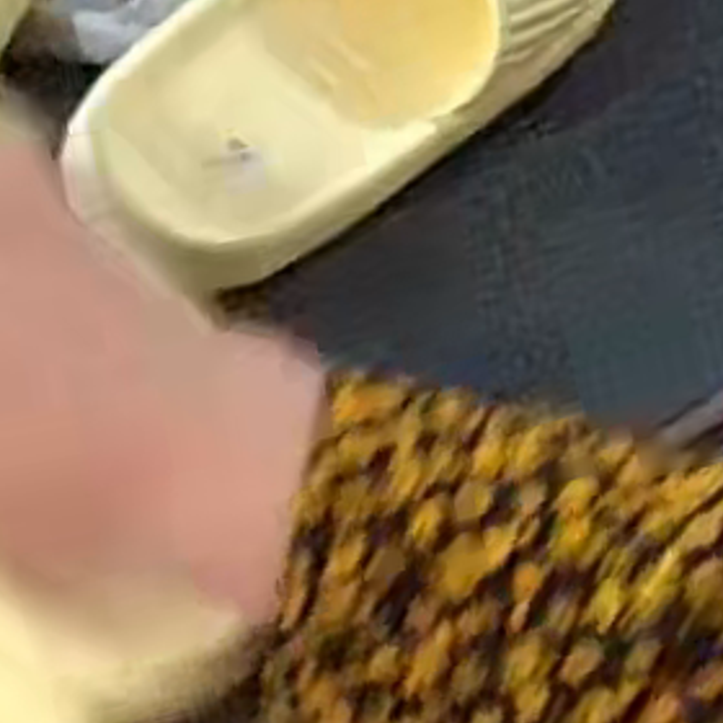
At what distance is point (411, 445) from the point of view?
0.31 metres

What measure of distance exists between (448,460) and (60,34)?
0.35 meters

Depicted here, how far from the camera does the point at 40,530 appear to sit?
32.6 centimetres

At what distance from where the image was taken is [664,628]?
0.973ft

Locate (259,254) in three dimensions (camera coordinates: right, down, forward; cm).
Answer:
(-3.1, -3.3, 50.2)

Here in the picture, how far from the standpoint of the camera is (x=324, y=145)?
53.1cm

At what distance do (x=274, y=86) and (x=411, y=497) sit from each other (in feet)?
0.88

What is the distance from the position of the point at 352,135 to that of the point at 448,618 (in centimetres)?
26.6

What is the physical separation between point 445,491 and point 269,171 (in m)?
0.24

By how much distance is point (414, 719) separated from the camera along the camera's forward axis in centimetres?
31.4

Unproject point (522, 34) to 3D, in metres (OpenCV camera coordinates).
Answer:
(0.054, -0.109, 0.544)

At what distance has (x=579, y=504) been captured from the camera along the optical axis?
1.001ft

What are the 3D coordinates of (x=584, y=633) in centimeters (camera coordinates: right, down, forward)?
(4.2, 5.1, 29.9)

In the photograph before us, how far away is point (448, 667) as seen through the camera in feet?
1.00

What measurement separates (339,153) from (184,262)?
7.2 centimetres

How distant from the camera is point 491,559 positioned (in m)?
0.30

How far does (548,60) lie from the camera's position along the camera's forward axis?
1.859ft

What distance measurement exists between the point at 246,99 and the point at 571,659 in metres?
0.29
